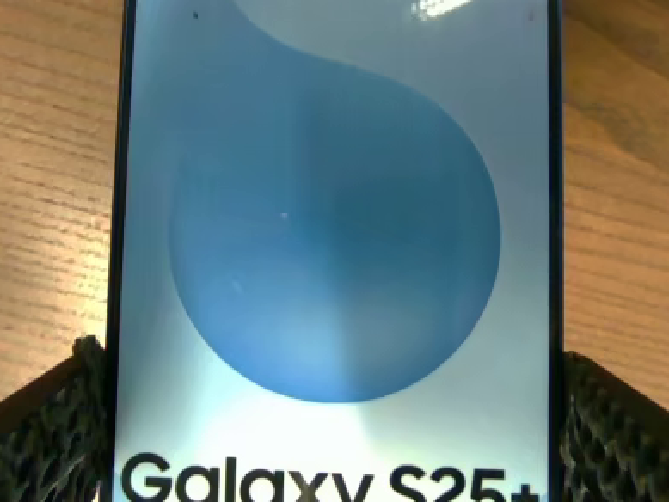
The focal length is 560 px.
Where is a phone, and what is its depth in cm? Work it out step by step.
Location: (336, 193)
Edges: (116, 192), (561, 192)
Size in pixels = 561 − 116 = 445 px
Actual size ≈ 7.1 cm
Distance = focal length × actual size / size in pixels = 560 × 7.1 / 445 = 8.9 cm
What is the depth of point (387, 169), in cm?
8.9
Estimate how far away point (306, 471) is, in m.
0.090
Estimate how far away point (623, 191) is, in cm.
14.5
